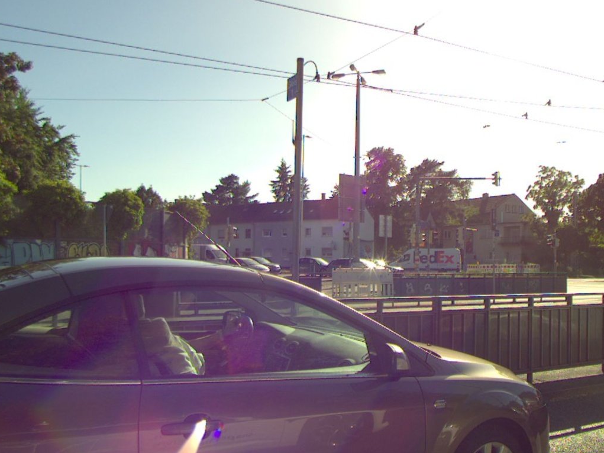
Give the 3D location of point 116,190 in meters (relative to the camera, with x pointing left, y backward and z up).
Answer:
(7.74, -24.69, 1.43)

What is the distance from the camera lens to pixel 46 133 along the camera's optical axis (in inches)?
2034

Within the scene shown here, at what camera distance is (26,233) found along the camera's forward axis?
22.0m

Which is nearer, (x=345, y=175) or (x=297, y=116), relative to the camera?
(x=297, y=116)

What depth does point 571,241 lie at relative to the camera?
197 feet

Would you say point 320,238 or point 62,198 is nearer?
point 62,198

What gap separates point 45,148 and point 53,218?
27.5m

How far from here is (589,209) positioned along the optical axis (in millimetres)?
68538

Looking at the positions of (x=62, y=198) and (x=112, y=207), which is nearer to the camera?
(x=62, y=198)

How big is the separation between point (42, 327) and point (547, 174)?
262ft

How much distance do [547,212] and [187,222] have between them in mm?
56236

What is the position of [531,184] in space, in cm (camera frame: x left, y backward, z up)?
(-2986, -7531, 529)

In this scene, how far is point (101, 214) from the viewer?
2107 centimetres

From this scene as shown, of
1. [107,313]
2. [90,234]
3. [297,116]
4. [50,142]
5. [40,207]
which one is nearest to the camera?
[107,313]

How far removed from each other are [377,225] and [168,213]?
10673 millimetres

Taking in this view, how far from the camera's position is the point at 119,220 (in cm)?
2483

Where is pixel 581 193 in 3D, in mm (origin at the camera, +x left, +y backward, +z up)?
(-33119, -68360, 3734)

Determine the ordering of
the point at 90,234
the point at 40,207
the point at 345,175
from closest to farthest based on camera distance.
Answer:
the point at 40,207 → the point at 90,234 → the point at 345,175

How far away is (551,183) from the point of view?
72.4 m

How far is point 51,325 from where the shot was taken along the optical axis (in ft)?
10.6

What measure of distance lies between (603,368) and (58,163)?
50324mm

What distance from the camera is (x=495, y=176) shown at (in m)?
37.1

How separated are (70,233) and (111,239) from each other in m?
1.98
